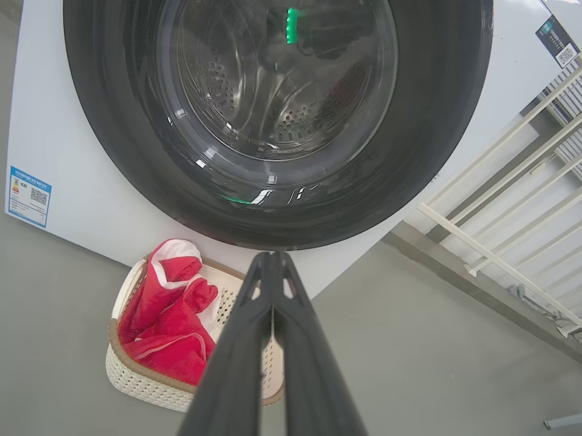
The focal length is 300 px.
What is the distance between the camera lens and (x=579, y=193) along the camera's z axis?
1.45 metres

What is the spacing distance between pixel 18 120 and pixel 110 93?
181 millimetres

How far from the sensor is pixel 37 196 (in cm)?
46.1

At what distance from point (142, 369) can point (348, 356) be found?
57.1 centimetres

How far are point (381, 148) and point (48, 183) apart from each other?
1.698ft

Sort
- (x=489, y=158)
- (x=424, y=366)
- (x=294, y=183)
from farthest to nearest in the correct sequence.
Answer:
(x=489, y=158)
(x=424, y=366)
(x=294, y=183)

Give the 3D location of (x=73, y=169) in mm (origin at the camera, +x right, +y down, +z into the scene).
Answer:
(-341, -75, 433)

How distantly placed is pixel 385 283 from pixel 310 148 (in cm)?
88.8

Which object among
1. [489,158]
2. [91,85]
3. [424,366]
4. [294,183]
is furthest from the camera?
[489,158]

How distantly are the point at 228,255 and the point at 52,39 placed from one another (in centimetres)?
40.2

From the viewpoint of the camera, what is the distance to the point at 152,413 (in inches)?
16.86

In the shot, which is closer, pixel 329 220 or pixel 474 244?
pixel 329 220

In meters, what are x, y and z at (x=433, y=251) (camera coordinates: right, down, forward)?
(0.750, 0.179, 1.615)

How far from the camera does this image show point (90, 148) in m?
0.41

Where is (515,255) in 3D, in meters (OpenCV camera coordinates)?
(1.245, 0.207, 1.694)

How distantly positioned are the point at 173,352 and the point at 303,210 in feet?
0.91

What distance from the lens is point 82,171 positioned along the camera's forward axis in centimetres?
43.5

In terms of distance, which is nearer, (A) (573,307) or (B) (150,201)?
(B) (150,201)

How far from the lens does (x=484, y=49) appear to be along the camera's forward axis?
1.022 feet

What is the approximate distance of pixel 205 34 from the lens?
37.2cm

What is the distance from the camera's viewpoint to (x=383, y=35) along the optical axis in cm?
33.8

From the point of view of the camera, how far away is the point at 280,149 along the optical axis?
454 mm

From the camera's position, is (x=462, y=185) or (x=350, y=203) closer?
(x=350, y=203)
